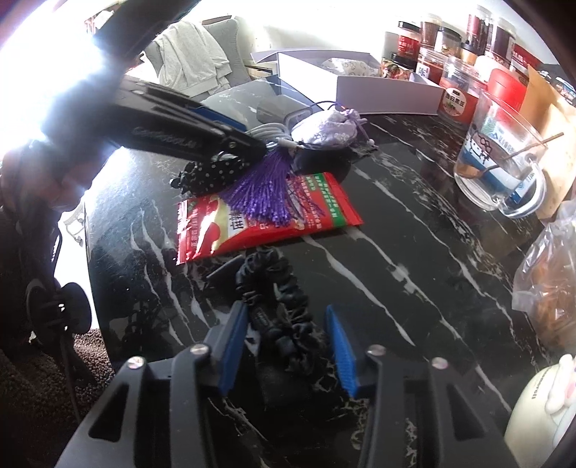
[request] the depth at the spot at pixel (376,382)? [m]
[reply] 0.059
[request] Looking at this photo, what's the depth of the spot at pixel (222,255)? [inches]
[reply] 6.1
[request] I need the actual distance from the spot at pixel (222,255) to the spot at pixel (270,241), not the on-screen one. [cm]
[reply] 3.6
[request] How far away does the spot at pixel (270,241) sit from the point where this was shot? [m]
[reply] 0.155
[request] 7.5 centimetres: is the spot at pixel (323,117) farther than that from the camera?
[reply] yes
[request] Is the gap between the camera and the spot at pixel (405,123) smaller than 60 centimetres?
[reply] yes
